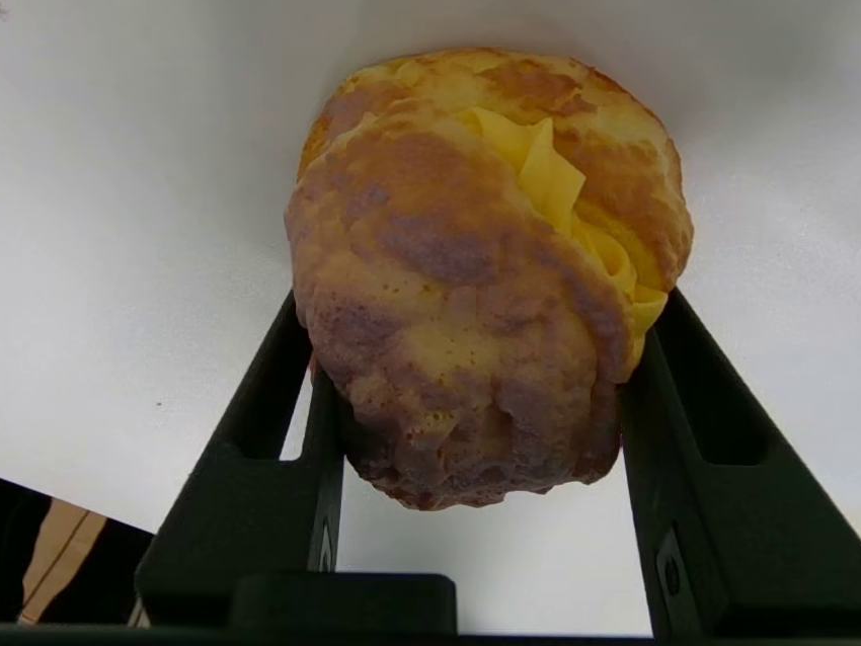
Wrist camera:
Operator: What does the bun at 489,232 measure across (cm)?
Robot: Roughly 6.1 centimetres.
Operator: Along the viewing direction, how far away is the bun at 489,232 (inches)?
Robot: Roughly 3.4 inches.
